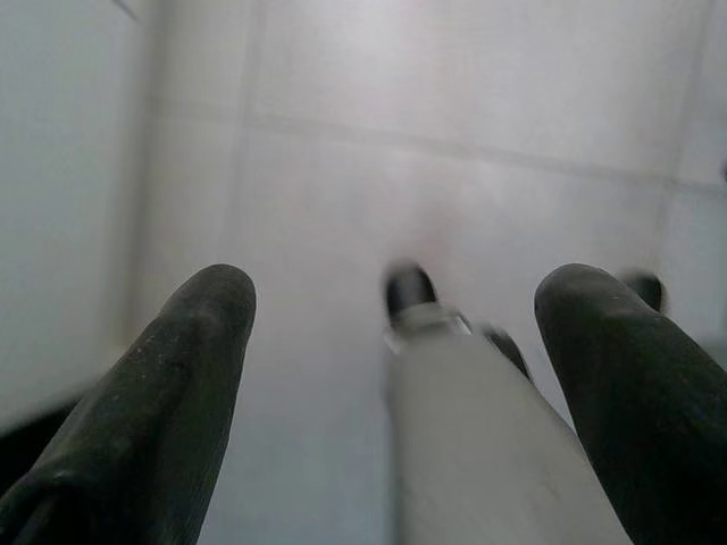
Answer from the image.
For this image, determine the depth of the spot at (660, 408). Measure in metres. Approx. 0.064 m.
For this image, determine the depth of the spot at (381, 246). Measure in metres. Approx. 0.621 m.
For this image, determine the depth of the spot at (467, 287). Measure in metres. Approx. 0.621 m.
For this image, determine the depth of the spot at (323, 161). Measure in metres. Approx. 0.615 m.
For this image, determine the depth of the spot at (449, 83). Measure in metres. Approx. 0.601 m.
